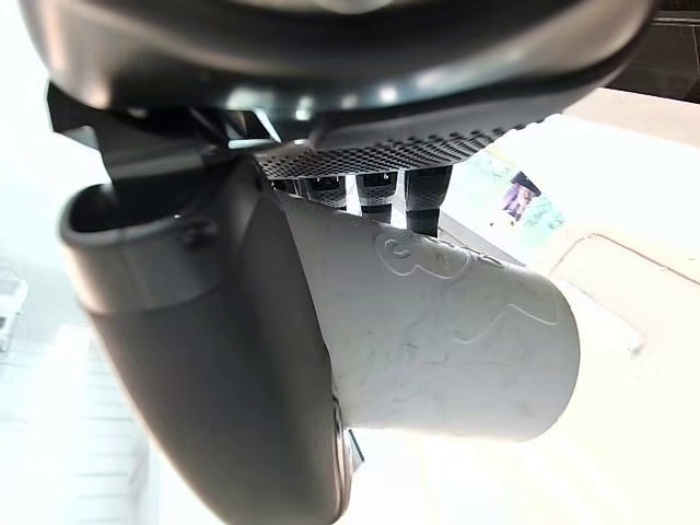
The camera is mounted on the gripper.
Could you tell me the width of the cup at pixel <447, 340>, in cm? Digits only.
4.8

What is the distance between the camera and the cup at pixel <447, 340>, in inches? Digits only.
3.0

